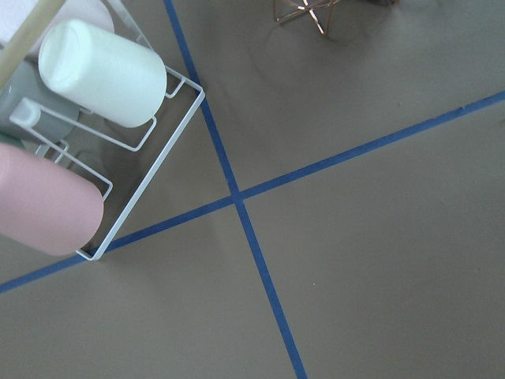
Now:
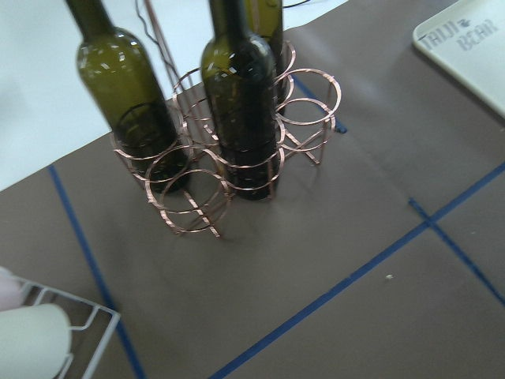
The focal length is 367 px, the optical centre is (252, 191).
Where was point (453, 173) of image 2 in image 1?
out of view
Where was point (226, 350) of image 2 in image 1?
[312, 150]
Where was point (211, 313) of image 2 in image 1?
[301, 111]
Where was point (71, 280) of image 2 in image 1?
[157, 49]
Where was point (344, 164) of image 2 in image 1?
out of view
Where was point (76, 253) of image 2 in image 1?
[164, 22]
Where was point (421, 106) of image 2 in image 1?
out of view
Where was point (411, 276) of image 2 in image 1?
out of view
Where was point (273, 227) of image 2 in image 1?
[387, 36]
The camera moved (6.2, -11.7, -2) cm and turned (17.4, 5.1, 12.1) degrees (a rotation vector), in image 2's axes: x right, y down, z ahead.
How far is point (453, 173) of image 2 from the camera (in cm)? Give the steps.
Match in image 1: out of view, so can't triangulate
Depth by eye: about 52.0 cm
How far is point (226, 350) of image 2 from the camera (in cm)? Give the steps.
Match in image 1: (312, 150)
Lens distortion: small
With the camera's turn undone = (312, 150) rotated by (-17.4, -5.1, -12.1) degrees = (281, 253)
Parallax in y = 253 - 350 = -97 px
Pixels from centre = 253 - 191 = 62 px
Depth = (focal length * move down - pixels from centre * move ahead) / parallax = (367 * (-11.7) - 62 * (-2)) / (-97) = (-4293.9 - (-124)) / (-97) = -4169.9 / (-97) = 43.0 cm
